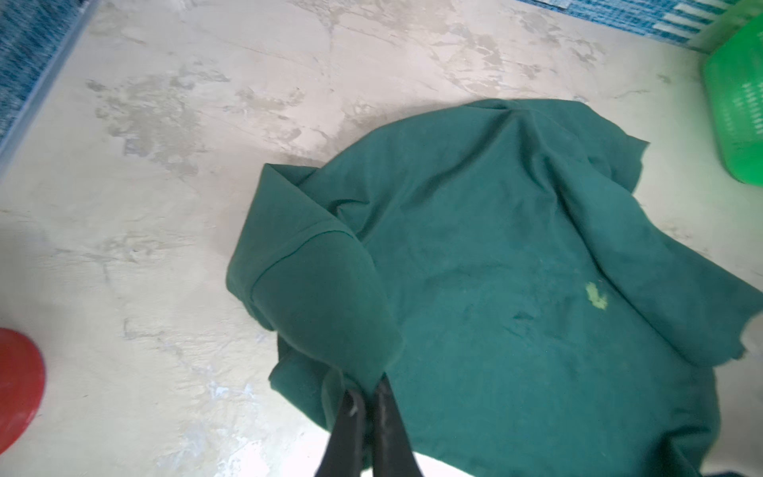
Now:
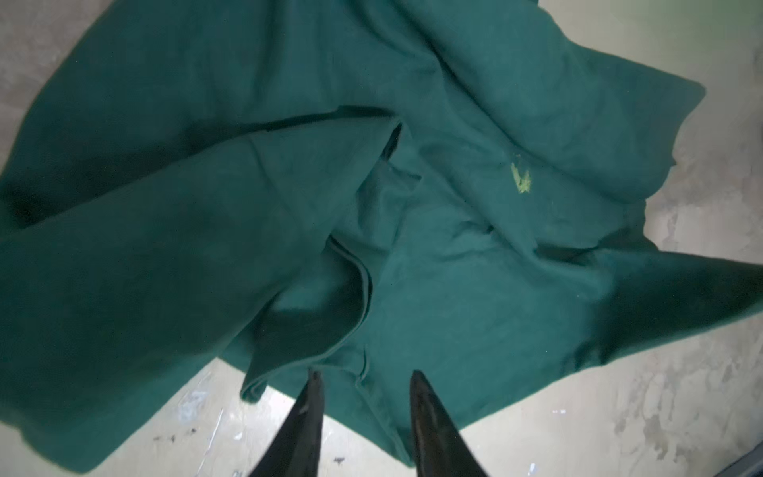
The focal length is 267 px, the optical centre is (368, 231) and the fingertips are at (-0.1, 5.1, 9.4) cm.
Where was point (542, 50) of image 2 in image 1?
[629, 216]
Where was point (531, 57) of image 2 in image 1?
[623, 214]
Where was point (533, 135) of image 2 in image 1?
[613, 266]
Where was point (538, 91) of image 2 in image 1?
[622, 238]
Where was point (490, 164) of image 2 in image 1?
[566, 274]
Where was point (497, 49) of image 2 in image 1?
[599, 201]
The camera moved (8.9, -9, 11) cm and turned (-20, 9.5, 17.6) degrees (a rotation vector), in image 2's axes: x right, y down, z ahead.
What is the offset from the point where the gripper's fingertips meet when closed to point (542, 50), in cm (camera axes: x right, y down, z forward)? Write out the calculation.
Same point in image 1: (629, 216)
Lens distortion: small
With the camera's turn undone = (629, 216) rotated by (20, -9.5, -17.6) degrees = (551, 52)
Disparity in x = 551 − 542 = 9 px, too small to triangulate
Depth by eye ≈ 16.9 cm
Right of the camera ≈ 11.1 cm
Down from the camera ≈ -10.7 cm
From the fingertips = (right, down, depth) − fingertips = (11.1, -10.7, 16.9) − (-0.1, 5.1, 9.4) = (11.2, -15.8, 7.5) cm
If I closed now, would that point be between the fingertips? no
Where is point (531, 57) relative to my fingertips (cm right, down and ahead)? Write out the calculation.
Same point in image 1: (623, 214)
Lens distortion: small, but non-square pixels can throw off triangulation
Depth by eye ≈ 16.9 cm
Right of the camera ≈ 10.4 cm
Down from the camera ≈ -10.3 cm
From the fingertips = (right, down, depth) − fingertips = (10.4, -10.3, 16.9) − (-0.1, 5.1, 9.4) = (10.5, -15.4, 7.5) cm
If I closed now, would that point be between the fingertips? no
